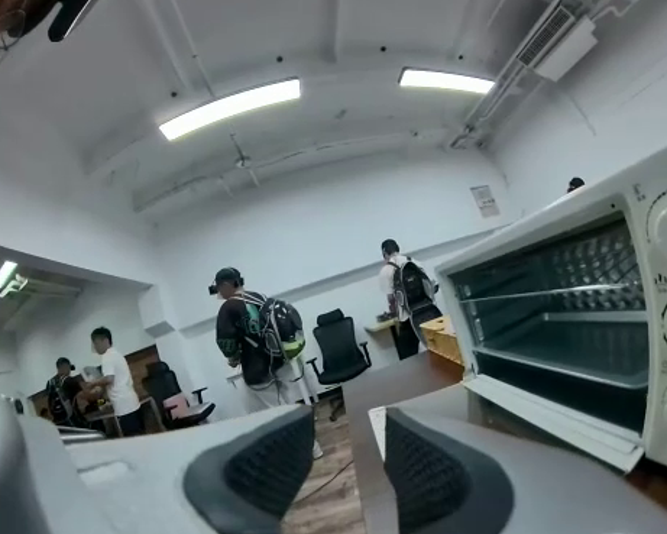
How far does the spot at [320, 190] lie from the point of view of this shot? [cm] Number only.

300.7

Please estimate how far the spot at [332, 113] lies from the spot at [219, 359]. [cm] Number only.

338.2

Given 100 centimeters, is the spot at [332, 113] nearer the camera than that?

nope

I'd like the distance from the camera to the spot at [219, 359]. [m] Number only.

2.474

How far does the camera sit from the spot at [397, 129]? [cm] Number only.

283.2

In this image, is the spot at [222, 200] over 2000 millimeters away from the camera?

yep

